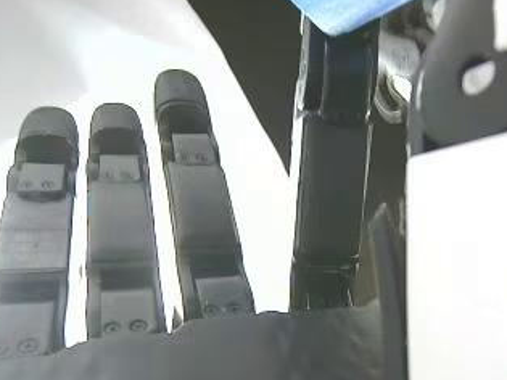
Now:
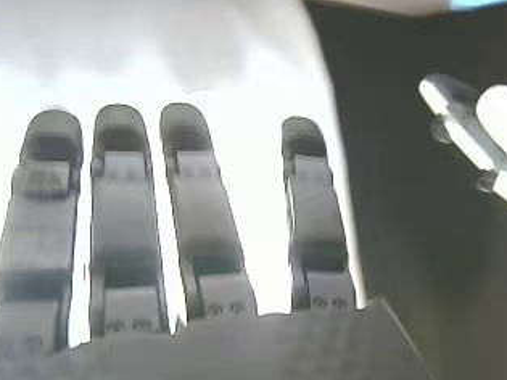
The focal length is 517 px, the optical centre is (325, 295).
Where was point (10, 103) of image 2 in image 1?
out of view
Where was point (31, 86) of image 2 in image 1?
out of view
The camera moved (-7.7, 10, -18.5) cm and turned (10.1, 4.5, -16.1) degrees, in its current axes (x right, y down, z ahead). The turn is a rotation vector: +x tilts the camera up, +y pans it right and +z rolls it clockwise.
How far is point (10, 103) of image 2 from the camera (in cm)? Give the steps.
Match in image 1: out of view, so can't triangulate
Estimated depth ~ 39.6 cm
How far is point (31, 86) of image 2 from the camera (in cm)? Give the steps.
Match in image 1: out of view, so can't triangulate
Estimated depth ~ 40.5 cm
